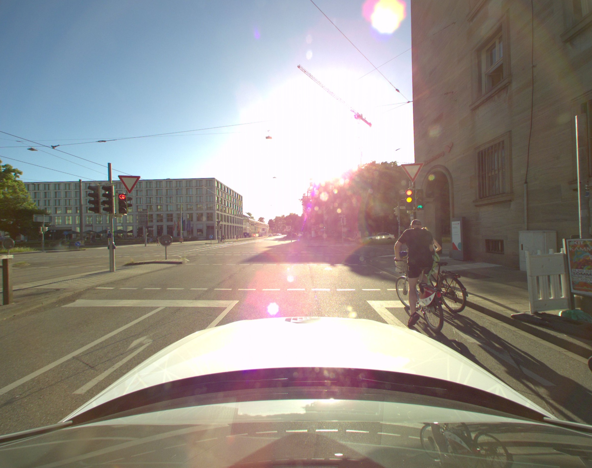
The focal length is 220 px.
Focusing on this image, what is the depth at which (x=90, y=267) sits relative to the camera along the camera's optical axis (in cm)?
1158

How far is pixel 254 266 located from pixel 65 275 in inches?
298

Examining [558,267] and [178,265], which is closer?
[558,267]

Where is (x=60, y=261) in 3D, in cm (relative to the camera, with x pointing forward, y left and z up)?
(1449, 1565, -186)

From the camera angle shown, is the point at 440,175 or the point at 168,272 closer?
the point at 168,272

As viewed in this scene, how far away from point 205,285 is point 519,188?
10855mm

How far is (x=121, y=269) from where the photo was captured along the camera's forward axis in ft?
31.6

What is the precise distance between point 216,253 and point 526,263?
17.3 meters

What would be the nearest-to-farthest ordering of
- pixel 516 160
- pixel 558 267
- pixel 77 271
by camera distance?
pixel 558 267 < pixel 516 160 < pixel 77 271

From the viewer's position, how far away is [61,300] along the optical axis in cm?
533

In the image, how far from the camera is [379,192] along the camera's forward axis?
138 ft

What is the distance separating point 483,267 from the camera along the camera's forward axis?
26.5ft

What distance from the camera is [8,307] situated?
449 centimetres

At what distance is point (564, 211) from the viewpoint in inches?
247

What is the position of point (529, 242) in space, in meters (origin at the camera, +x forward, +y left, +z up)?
(6.91, -7.17, -0.29)

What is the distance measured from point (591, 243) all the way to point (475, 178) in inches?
282

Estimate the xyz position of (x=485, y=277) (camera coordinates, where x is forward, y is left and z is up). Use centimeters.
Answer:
(664, -556, -134)

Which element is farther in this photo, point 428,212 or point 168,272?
point 428,212

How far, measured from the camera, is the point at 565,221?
20.5ft

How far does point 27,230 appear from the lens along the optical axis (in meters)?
37.0

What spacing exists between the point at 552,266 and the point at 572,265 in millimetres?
230

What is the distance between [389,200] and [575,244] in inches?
1624

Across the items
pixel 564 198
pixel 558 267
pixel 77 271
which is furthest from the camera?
pixel 77 271
